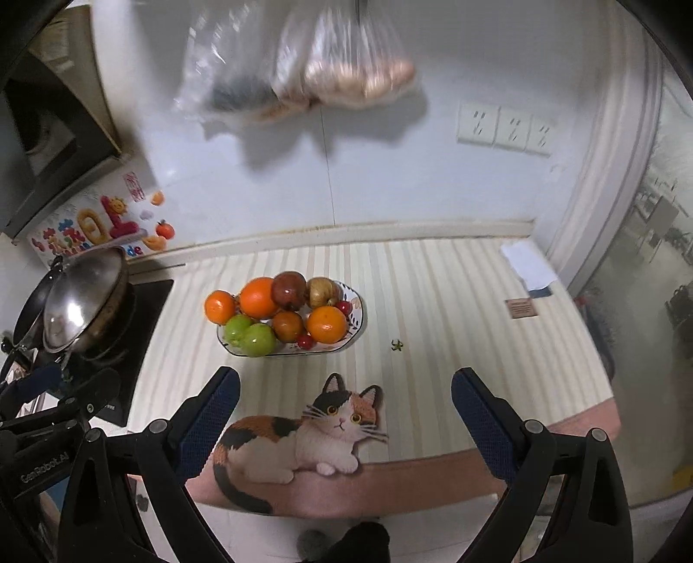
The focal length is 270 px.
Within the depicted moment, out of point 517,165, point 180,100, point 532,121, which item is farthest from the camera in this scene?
point 517,165

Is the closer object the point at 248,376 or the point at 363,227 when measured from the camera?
the point at 248,376

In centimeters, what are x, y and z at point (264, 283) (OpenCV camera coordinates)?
(-14.4, -1.9, 46.8)

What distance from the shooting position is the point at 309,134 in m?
0.441

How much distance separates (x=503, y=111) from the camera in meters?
0.378

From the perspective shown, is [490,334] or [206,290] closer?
[490,334]

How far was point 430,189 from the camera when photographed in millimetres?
544

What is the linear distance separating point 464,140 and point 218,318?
0.596 m

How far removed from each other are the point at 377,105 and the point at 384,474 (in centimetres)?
60.7

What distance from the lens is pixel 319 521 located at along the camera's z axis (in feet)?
0.921

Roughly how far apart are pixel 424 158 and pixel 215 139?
427 mm

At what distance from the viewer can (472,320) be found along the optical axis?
18.60 inches

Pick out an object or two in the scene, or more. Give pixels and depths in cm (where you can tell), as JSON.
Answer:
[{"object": "small green stem", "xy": [396, 345], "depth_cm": 45.2}, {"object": "patterned plate", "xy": [353, 330], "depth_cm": 45.7}, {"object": "pear", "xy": [321, 291], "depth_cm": 46.2}, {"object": "cat-print mat", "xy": [303, 428], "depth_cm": 37.1}, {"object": "dark red apple", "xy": [289, 290], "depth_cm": 41.8}, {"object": "lidded wok", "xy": [80, 303]}]

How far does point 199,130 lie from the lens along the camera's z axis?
39.9 cm

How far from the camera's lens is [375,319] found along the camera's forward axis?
0.494 meters

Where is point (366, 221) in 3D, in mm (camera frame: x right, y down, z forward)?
(51, -170, 611)

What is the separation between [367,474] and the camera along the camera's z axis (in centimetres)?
31.9

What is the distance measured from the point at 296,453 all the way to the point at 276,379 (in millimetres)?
132
